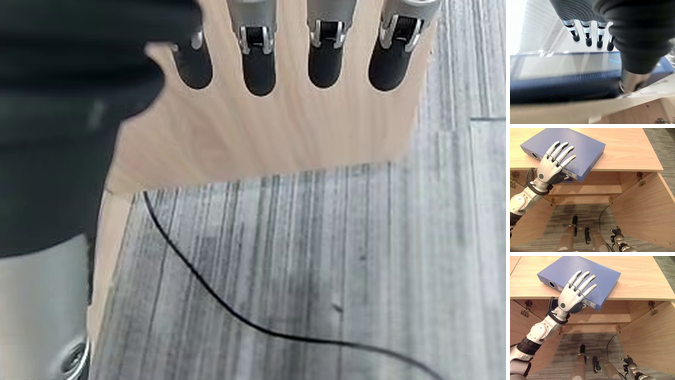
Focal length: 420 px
Input: How far off is the spot at pixel (459, 77) from whoever took this picture? Don't use digits.
Output: Sixty-five centimetres
Input: What's the 3D distance the spot at pixel (459, 77) to the spot at pixel (464, 67)? Don't use digits.
Output: Two centimetres
Input: Distance from the spot at pixel (151, 224) to the spot at pixel (398, 118)? Don't use digits.
Output: Thirty-seven centimetres
Input: Which one's further back, the spot at pixel (260, 37) or the spot at pixel (295, 6)?
Output: The spot at pixel (295, 6)
Input: Which of the spot at pixel (398, 118) and the spot at pixel (464, 67) is at the greater distance from the camera?
Output: The spot at pixel (464, 67)
Input: Camera-to-spot at pixel (149, 181) range? Don't use digits.
Output: Sixty centimetres
Input: How far off is the spot at pixel (151, 224) from whoever took this picture? Don't use digits.
Output: Sixty-three centimetres
